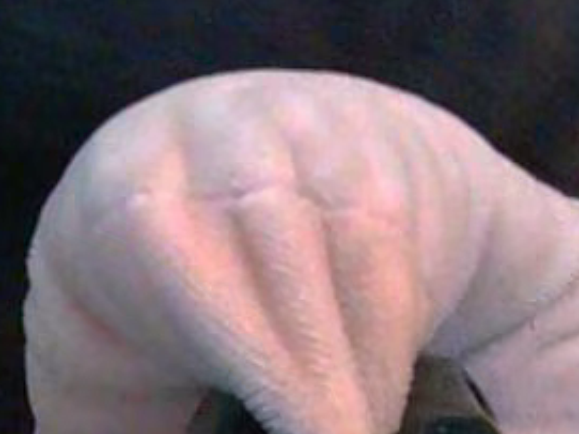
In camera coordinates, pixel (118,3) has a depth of 16 centimetres.
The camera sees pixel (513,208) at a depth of 11 centimetres.
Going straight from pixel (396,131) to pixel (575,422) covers 5 centimetres.
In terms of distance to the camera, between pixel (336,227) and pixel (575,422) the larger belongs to pixel (575,422).
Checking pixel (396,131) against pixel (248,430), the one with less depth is pixel (248,430).
